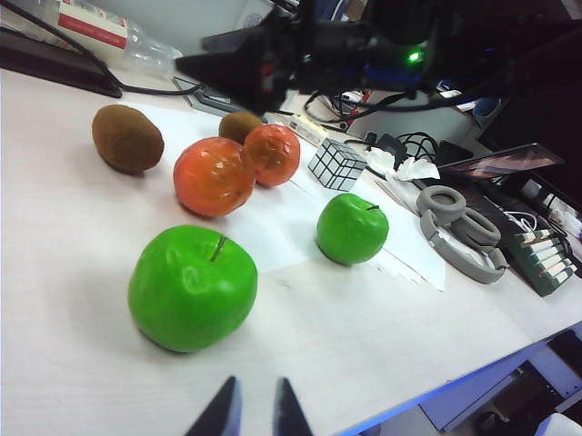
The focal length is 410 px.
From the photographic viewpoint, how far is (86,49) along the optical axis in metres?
0.528

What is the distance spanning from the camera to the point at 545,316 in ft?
2.344

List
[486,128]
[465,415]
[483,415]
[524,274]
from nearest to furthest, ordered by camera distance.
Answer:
[524,274]
[486,128]
[465,415]
[483,415]

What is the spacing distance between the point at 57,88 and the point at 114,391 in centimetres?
36.5

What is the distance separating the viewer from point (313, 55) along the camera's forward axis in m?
0.340

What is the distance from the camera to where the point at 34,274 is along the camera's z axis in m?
0.262

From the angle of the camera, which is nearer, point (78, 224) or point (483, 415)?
point (78, 224)

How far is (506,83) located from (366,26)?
0.390 ft

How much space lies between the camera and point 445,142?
115.8 cm

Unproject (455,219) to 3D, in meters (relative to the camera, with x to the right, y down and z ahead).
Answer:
(0.288, 0.000, 0.762)

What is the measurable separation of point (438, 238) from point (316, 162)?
238mm

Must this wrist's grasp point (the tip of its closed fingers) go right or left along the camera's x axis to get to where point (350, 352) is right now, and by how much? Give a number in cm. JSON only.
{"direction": "right", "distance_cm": 5.5}

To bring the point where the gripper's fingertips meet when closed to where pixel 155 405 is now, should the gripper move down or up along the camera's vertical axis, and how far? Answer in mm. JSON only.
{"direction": "down", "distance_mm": 69}

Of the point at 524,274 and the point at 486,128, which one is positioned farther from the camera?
the point at 486,128

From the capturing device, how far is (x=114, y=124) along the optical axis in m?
0.380

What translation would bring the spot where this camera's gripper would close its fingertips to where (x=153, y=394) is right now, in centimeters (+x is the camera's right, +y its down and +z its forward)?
(-7.6, 6.5, 14.8)

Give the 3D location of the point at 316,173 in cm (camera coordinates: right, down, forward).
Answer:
(2.7, -7.4, 66.1)

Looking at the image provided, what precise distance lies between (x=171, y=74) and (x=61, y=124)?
0.276 m

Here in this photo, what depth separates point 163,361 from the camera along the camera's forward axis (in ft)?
0.861

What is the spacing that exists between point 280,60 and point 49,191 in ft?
0.684

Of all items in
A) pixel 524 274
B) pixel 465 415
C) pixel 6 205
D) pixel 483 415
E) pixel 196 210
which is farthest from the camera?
pixel 483 415

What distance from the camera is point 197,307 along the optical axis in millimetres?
241

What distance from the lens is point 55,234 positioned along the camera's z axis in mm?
296

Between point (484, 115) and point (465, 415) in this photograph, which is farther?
point (465, 415)

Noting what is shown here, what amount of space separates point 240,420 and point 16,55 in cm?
44.0

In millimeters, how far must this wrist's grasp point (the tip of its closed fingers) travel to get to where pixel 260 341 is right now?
233

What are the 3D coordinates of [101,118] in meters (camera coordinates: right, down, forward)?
(-0.182, -0.093, 0.383)
